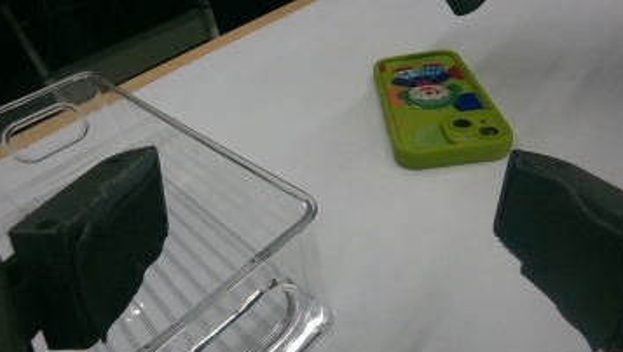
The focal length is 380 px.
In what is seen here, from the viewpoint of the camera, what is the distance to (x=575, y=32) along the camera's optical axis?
36.9 centimetres

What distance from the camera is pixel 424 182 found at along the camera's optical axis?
240mm

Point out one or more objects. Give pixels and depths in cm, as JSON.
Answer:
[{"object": "case", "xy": [442, 107], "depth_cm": 28.4}]

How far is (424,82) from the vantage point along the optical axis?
12.41 inches

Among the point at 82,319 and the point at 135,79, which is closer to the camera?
the point at 82,319

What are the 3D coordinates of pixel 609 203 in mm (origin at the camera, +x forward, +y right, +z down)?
(68, 53, 5)

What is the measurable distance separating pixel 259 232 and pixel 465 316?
115mm

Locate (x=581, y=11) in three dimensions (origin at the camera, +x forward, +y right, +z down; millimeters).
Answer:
(400, 282, -172)

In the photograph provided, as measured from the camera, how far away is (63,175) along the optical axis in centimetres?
31.3

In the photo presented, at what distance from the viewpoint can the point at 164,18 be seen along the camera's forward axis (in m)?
1.81

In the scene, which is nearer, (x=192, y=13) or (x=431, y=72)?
(x=431, y=72)

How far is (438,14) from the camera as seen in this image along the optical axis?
0.46 m

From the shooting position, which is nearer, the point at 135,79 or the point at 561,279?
the point at 561,279

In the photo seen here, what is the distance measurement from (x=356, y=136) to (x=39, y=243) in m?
0.25

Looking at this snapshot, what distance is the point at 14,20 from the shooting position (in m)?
1.29

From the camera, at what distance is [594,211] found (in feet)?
0.23

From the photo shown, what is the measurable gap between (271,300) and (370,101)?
0.663 ft

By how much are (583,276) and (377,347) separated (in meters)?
0.11
